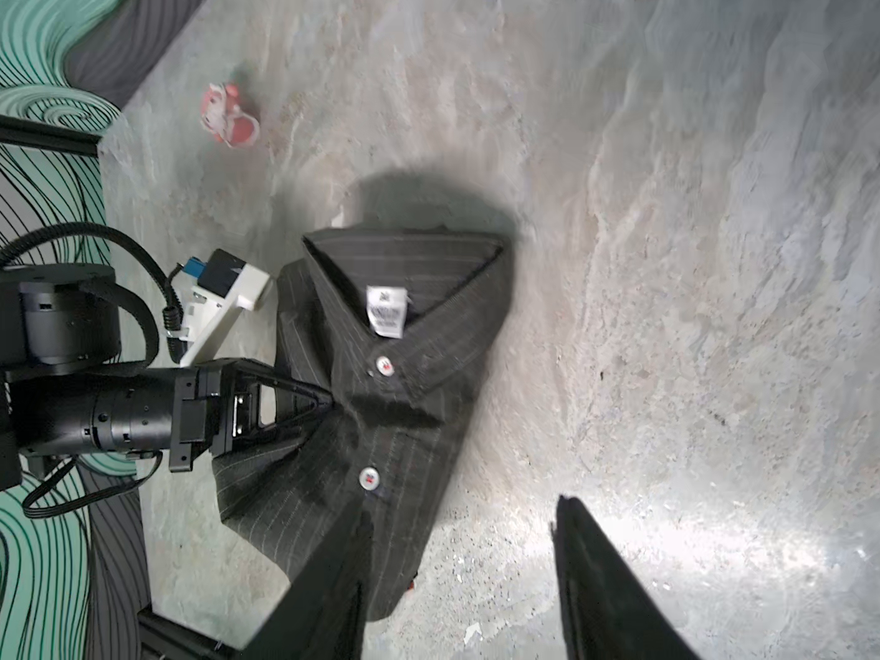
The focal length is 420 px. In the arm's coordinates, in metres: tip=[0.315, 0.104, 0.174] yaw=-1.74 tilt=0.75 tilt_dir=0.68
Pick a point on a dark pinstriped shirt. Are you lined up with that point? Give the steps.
Dark pinstriped shirt: pixel (396, 424)
Where the gripper would land if lowered vertically: (627, 375)
Offset right in the picture ≈ -0.120 m
Offset up in the picture ≈ -0.032 m
Picture right, in the arm's axes = (cos(yaw), sin(yaw)) = (cos(-1.74), sin(-1.74)) = (-0.168, -0.986)
Picture up, in the arm's axes = (-sin(yaw), cos(yaw)) = (0.986, -0.168)
Move = offset right · picture right + offset up · picture up = -0.120 · (-0.168, -0.986) + (-0.032) · (0.986, -0.168) = (-0.011, 0.124) m
Target = tip + move = (0.315, 0.104) + (-0.011, 0.124) = (0.304, 0.228) m
Length of the move = √((-0.011)² + 0.124²) = 0.124 m
Lined up (within 0.02 m)? 0.124 ≥ 0.02, so no
